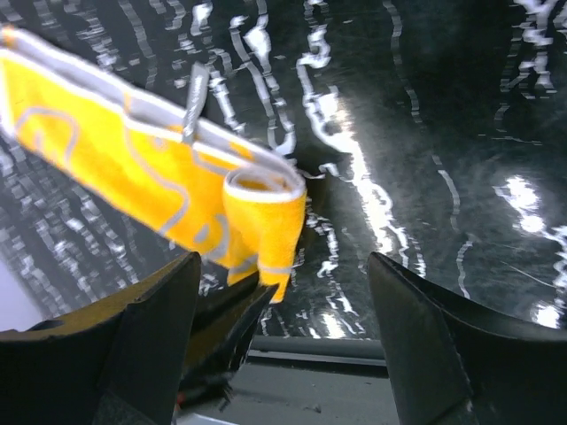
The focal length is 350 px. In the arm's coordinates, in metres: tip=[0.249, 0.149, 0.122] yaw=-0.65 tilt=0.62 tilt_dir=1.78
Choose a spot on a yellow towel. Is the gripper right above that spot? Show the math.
Yellow towel: pixel (239, 188)
Going straight down, the gripper lands at: (363, 176)
Offset right in the image: about -0.076 m
Offset up in the image: about -0.007 m
Image right, in the arm's axes = (cos(yaw), sin(yaw)) = (cos(-0.65), sin(-0.65)) = (0.796, -0.605)
Image up, in the arm's axes = (-sin(yaw), cos(yaw)) = (0.605, 0.796)
Move = offset right * image right + offset up * image up = -0.076 * (0.796, -0.605) + (-0.007) * (0.605, 0.796) = (-0.065, 0.040) m
New position = tip + move = (0.249, 0.149) + (-0.065, 0.040) = (0.184, 0.189) m
Length of the move = sqrt((-0.065)^2 + 0.040^2) = 0.076 m
Lined up (within 0.02 m)? 0.076 >= 0.02, so no
